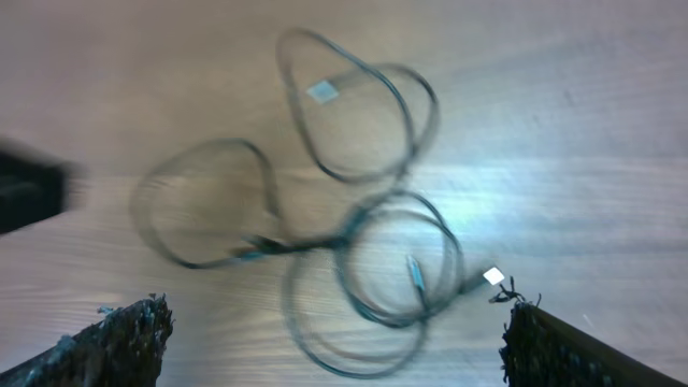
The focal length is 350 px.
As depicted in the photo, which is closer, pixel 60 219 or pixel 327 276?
pixel 327 276

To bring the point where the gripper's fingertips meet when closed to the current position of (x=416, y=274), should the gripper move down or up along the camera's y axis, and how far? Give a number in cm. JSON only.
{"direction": "down", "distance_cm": 4.8}

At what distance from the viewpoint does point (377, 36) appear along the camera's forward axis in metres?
0.402

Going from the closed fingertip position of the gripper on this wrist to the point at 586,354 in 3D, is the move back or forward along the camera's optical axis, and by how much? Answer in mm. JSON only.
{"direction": "back", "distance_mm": 28}

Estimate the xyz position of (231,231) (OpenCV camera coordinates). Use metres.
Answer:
(-0.134, 0.049, 0.426)

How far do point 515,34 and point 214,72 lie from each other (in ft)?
1.214

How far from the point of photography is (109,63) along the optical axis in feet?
1.787

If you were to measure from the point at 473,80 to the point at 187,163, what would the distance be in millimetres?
366

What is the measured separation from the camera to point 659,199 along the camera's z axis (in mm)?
294

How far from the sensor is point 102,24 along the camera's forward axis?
0.566 meters

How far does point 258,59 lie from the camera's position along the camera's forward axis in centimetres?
45.2

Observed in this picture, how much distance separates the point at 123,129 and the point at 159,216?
0.156 metres

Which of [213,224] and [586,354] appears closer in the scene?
[586,354]

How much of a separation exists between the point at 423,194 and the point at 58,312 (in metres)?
0.543

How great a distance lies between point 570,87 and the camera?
0.329 m

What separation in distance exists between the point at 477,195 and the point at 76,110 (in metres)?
0.613

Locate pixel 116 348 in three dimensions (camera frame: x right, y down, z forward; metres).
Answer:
(-0.048, 0.033, 0.073)

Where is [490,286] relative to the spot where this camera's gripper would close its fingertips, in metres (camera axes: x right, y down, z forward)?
(0.141, 0.054, 0.231)

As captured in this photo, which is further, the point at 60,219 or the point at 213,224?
the point at 60,219

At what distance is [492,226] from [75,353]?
333 mm

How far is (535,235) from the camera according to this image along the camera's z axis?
32.0cm

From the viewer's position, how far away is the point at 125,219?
1.593 ft

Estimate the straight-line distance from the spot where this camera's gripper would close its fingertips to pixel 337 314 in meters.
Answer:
0.291

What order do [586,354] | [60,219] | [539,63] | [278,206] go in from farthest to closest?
[60,219], [278,206], [539,63], [586,354]

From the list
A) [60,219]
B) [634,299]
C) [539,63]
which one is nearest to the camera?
[634,299]

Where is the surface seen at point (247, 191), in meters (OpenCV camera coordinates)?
(-0.114, 0.000, 0.427)

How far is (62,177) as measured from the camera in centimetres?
11.9
